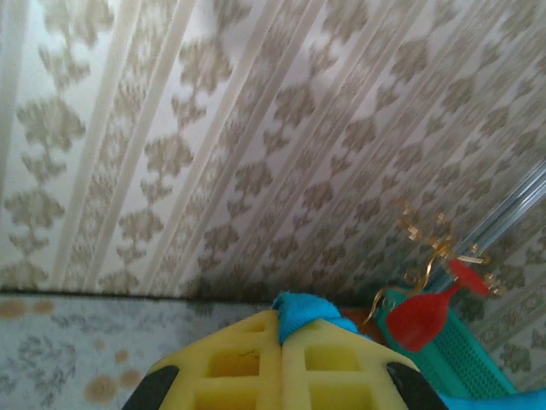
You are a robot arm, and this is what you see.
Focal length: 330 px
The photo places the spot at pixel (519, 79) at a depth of twenty-four inches.
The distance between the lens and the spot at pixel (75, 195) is eighteen inches.
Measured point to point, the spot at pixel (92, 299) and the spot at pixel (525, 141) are thirty-seven inches apart.
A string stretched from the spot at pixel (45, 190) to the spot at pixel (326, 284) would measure twenty-four inches.
